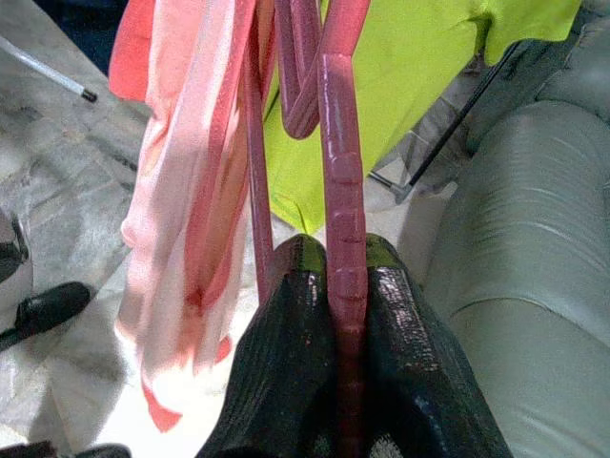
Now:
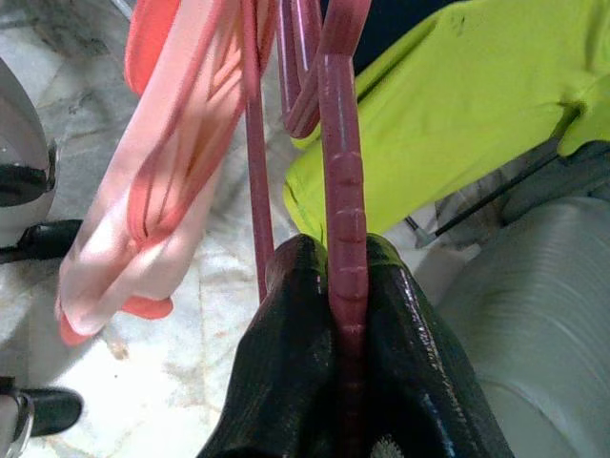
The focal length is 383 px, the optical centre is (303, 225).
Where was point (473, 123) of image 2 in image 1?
[398, 64]
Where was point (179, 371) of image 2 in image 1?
[211, 391]
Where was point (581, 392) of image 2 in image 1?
[581, 278]
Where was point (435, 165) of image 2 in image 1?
[379, 116]
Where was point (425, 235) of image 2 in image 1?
[401, 188]
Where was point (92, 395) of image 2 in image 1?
[136, 440]
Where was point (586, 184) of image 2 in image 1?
[531, 90]
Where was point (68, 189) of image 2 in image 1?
[47, 257]
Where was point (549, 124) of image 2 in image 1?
[469, 41]
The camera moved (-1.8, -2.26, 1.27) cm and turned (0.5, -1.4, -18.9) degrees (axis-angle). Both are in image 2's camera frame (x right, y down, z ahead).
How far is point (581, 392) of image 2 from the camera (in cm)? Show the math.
In image 1: (581, 278)
Lens distortion: small
Corrected for the turn = (581, 278) rotated by (-0.5, 1.4, 18.9) degrees = (562, 373)
Parallax in x = 562 - 581 = -19 px
Pixels from centre = 562 - 303 = 259 px
Depth = (focal length · move right - pixels from centre · move ahead) / parallax = (383 · (-1.8) - 259 · 1.27) / (-19) = (-689.4 - 328.93) / (-19) = -1018.33 / (-19) = 53.6 cm
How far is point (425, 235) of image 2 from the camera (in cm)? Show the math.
In image 1: (401, 188)
Lens distortion: small
Corrected for the turn = (401, 188) rotated by (-0.5, 1.4, 18.9) degrees = (417, 227)
Parallax in x = 417 - 425 = -8 px, too small to triangulate
Depth ≈ 107.1 cm
